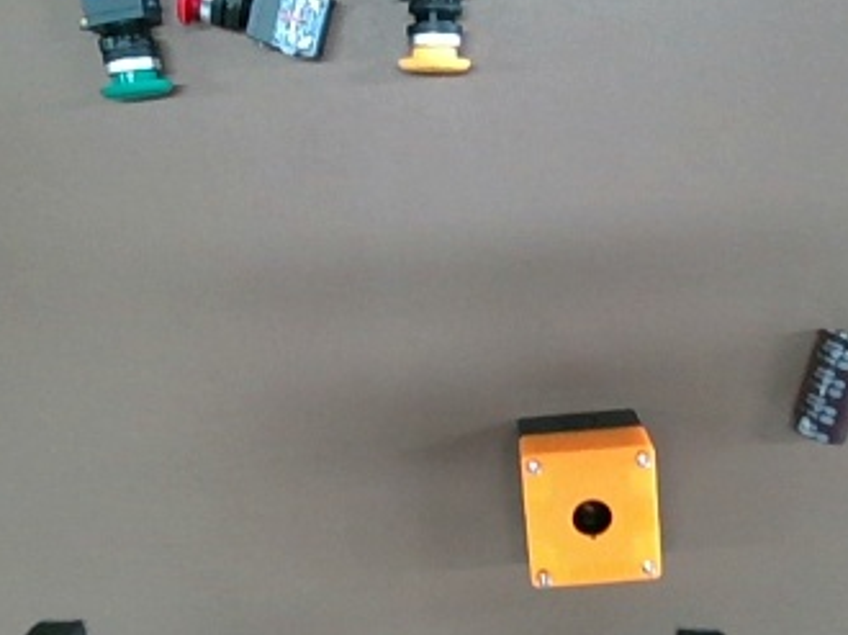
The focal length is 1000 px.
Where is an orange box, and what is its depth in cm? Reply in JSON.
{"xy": [584, 461], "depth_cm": 53.4}
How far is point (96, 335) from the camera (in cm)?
58.8
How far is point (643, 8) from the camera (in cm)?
54.2
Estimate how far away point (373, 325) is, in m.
0.583
